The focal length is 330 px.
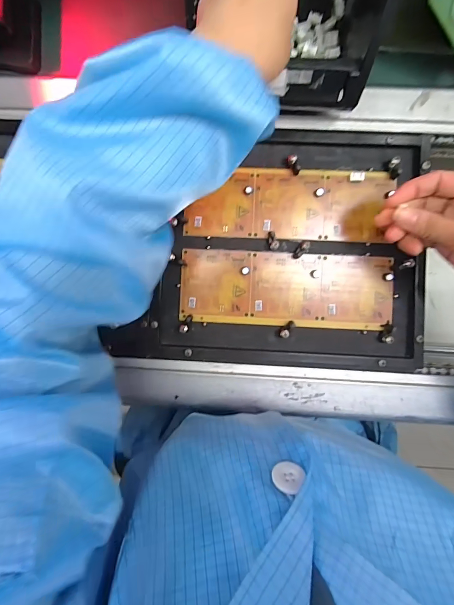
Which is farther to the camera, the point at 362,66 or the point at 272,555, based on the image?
the point at 362,66

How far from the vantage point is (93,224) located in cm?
16.0

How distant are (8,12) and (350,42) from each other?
0.32 meters

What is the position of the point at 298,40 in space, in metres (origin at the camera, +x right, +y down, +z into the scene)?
(0.070, -0.258, 0.300)

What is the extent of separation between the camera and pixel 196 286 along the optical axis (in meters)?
0.34

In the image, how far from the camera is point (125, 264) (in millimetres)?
182

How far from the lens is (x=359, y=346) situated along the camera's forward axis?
344 mm

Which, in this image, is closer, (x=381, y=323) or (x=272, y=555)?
(x=272, y=555)

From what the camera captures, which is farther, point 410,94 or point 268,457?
point 410,94

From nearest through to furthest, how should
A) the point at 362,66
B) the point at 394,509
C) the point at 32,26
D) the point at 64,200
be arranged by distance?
1. the point at 64,200
2. the point at 394,509
3. the point at 362,66
4. the point at 32,26

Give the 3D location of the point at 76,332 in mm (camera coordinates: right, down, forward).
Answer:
(-122, 23, 263)

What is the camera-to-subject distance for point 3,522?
0.461ft

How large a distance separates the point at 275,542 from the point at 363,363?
214 millimetres

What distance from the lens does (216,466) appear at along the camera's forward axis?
0.22 metres

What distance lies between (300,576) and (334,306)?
0.23 meters

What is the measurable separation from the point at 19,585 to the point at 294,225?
0.31 meters

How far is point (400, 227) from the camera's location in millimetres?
277

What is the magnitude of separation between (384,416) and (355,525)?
0.497 ft

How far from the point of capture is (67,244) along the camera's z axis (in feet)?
0.52

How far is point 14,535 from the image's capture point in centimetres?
14.0

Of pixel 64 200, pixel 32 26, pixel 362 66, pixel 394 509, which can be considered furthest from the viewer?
pixel 32 26

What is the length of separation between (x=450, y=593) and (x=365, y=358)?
0.18 meters

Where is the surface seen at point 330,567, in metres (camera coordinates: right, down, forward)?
(0.046, 0.119, 0.165)
